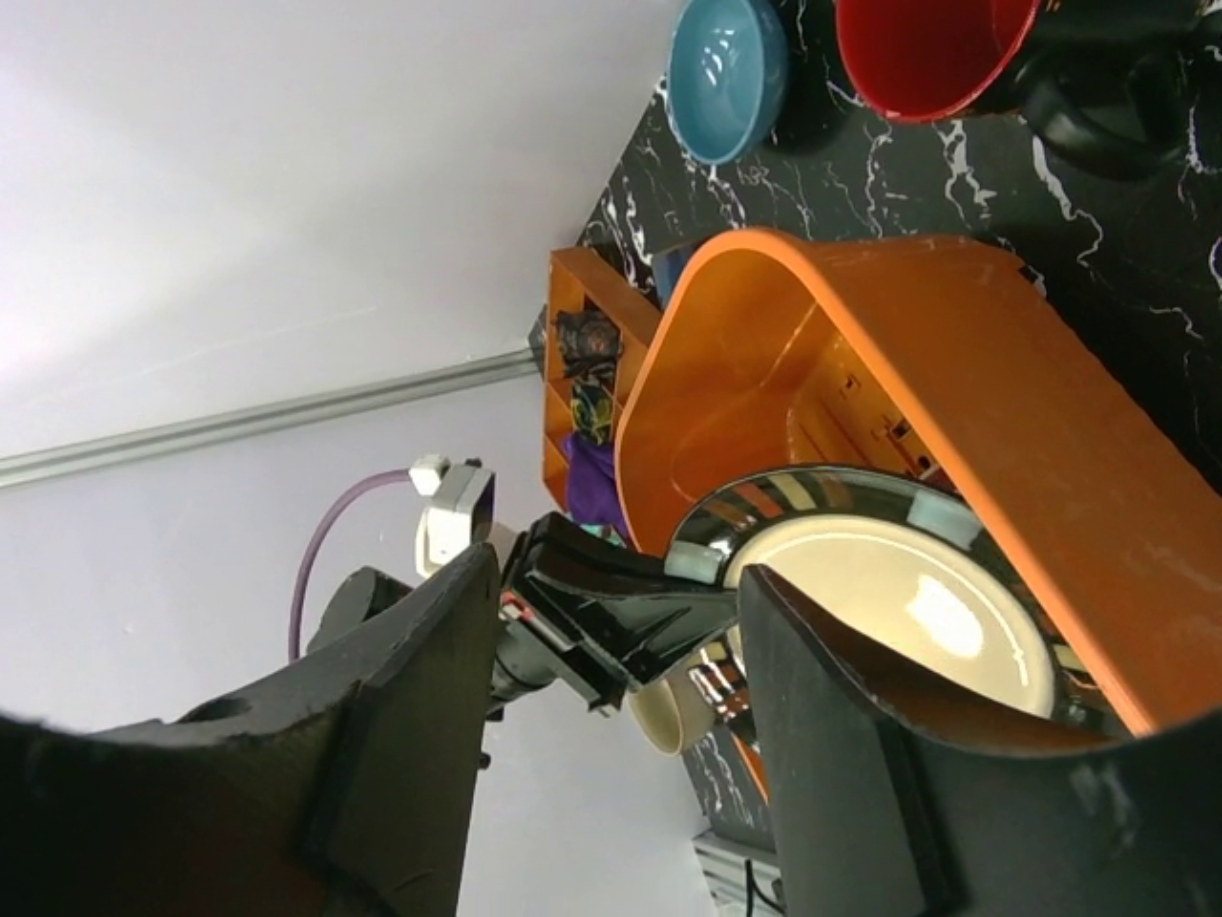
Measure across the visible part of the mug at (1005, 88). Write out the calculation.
Real size ≈ 13.3 cm
Endpoints: (858, 88), (1182, 88)
Size in pixels = 1182 - 858 = 324 px
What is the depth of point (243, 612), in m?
0.927
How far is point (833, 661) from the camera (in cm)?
8.7
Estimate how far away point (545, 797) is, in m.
0.981
